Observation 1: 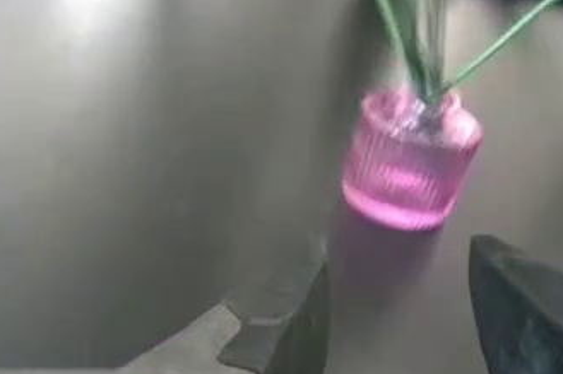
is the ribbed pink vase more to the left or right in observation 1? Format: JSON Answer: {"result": "right"}
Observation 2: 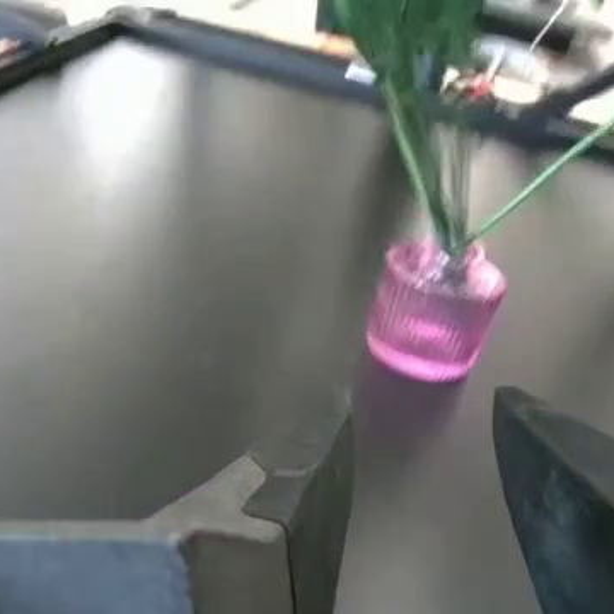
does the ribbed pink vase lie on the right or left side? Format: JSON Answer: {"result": "right"}
